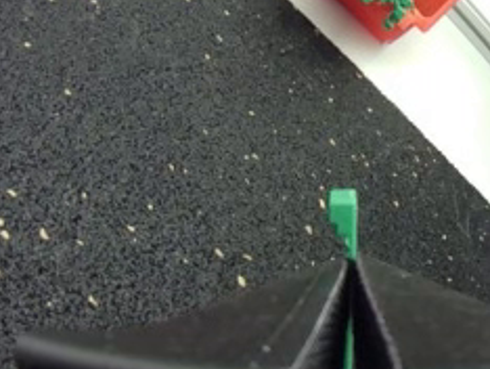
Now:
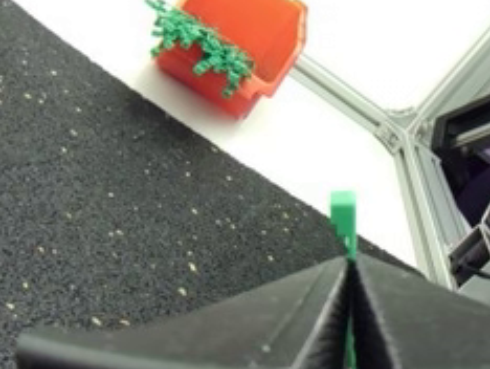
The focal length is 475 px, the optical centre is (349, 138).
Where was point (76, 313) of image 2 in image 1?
[199, 242]
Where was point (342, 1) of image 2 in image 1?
out of view
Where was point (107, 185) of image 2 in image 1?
[249, 102]
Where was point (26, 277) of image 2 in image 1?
[151, 198]
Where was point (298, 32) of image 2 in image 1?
out of view
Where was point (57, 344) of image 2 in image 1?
on the gripper
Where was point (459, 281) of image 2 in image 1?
out of view
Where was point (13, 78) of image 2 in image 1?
out of view
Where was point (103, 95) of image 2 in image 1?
out of view
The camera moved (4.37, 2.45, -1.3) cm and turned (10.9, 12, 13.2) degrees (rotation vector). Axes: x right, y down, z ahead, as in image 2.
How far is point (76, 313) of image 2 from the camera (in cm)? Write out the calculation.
In image 1: (199, 242)
Lens distortion: too large to triangulate
Depth by eye ≈ 22.0 cm
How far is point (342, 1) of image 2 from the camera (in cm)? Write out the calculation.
In image 1: out of view, so can't triangulate
Depth by eye ≈ 78.8 cm
